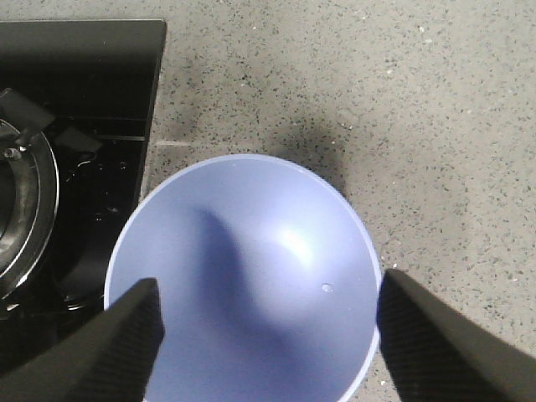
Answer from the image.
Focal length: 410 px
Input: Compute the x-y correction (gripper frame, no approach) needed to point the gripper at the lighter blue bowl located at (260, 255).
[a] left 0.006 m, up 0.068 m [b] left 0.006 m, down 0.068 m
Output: b
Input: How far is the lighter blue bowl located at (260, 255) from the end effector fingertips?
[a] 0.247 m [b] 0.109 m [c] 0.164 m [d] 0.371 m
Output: c
